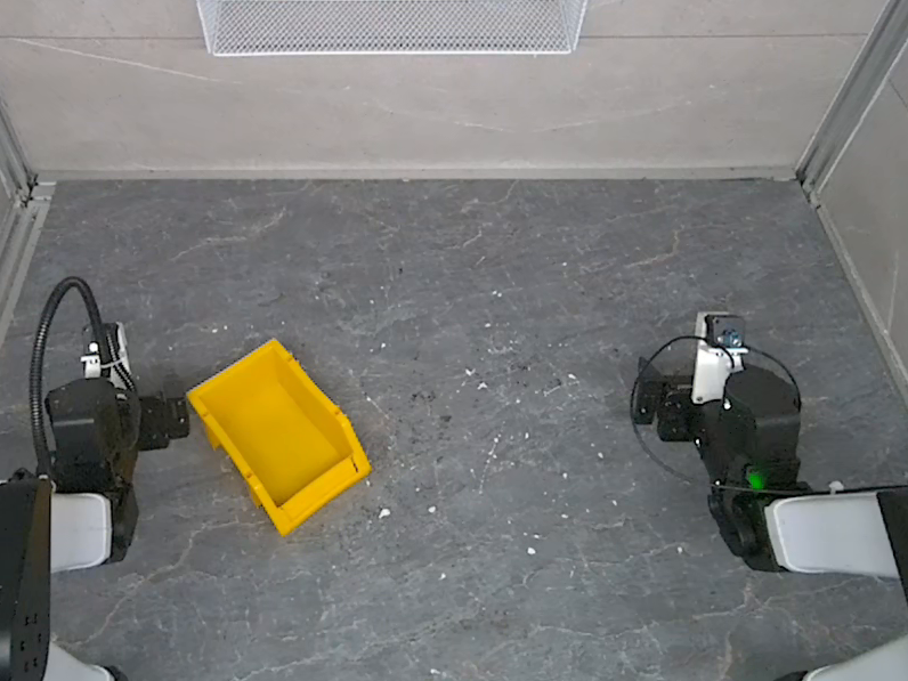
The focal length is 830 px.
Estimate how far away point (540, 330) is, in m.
1.064
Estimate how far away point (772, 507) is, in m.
0.681
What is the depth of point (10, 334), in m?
1.065
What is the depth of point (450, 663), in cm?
81.0
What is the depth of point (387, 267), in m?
1.126
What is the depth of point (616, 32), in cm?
107.7
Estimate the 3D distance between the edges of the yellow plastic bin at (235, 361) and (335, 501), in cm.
19.0
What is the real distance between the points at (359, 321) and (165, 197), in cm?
36.0
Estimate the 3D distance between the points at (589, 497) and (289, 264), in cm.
48.7
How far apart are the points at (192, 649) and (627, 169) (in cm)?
89.4
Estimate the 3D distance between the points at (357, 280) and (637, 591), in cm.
50.2
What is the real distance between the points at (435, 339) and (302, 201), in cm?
29.7
